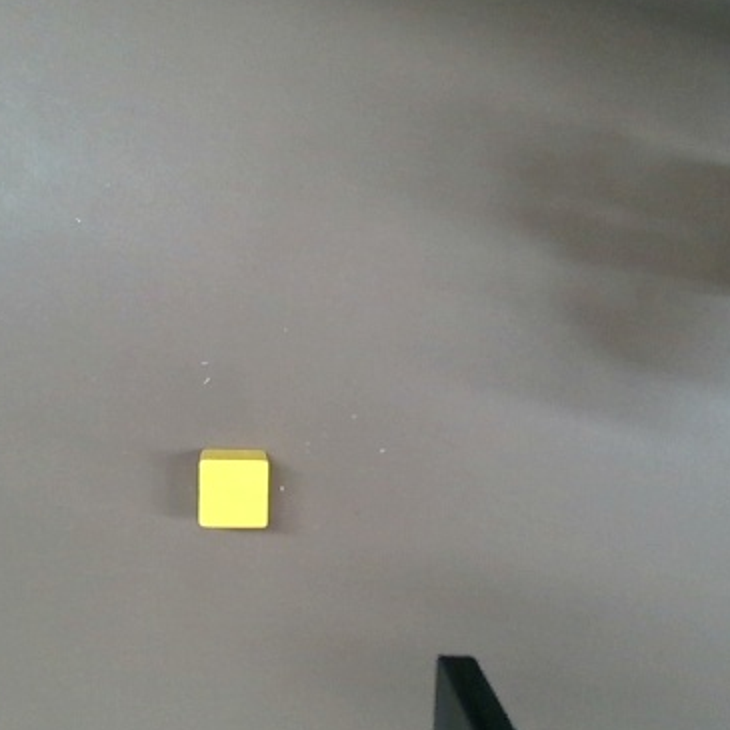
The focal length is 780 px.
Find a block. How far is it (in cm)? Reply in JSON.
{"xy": [233, 479], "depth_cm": 55.4}
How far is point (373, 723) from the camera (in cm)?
62.7
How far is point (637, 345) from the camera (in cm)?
60.9
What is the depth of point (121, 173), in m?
0.587
